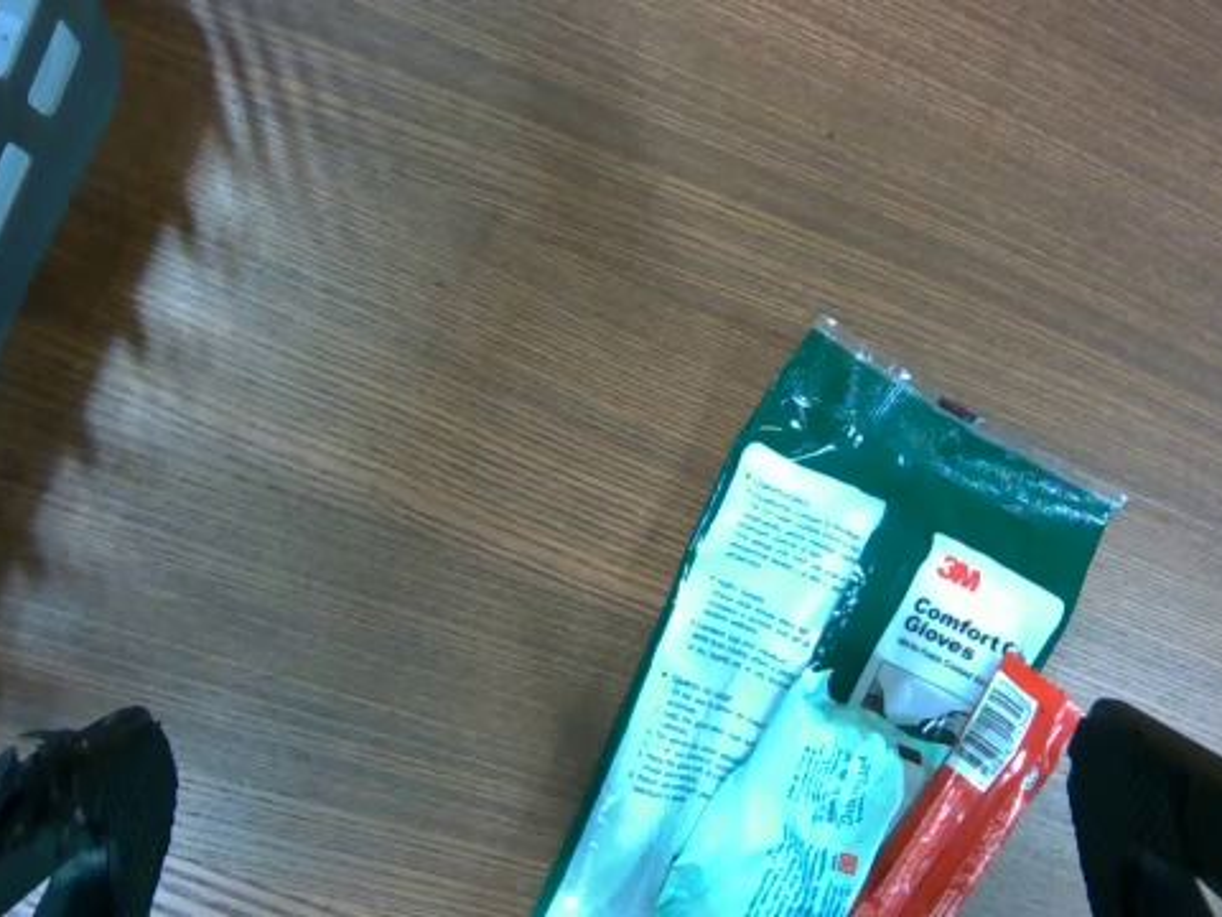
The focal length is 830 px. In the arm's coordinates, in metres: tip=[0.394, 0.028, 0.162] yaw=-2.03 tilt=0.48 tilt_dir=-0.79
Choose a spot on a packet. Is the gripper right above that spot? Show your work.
Packet: pixel (948, 841)
Going straight down, the gripper lands at: (549, 563)
Offset right in the image ≈ 0.112 m
Offset up in the image ≈ -0.075 m
Image right, in the arm's axes = (cos(yaw), sin(yaw)) = (cos(-2.03), sin(-2.03)) = (-0.443, -0.896)
Image up, in the arm's axes = (-sin(yaw), cos(yaw)) = (0.896, -0.443)
Move = offset right × image right + offset up × image up = 0.112 × (-0.443, -0.896) + (-0.075) × (0.896, -0.443) = (-0.117, -0.067) m
Target = tip + move = (0.394, 0.028) + (-0.117, -0.067) = (0.277, -0.039) m
Distance to move = √((-0.117)² + (-0.067)²) = 0.135 m
Lined up (within 0.02 m)? 0.135 ≥ 0.02, so no
